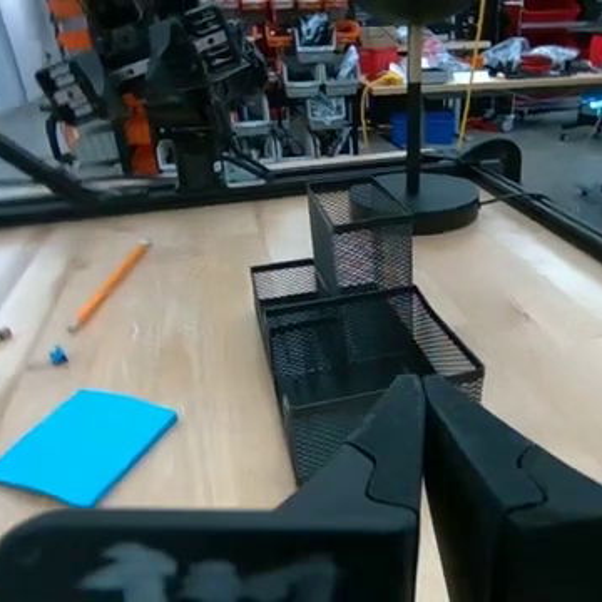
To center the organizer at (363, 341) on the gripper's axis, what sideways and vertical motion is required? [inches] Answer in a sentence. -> Move 0.5 inches left and 3.9 inches down.
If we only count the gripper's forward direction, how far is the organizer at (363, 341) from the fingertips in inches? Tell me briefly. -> About 9.5 inches.
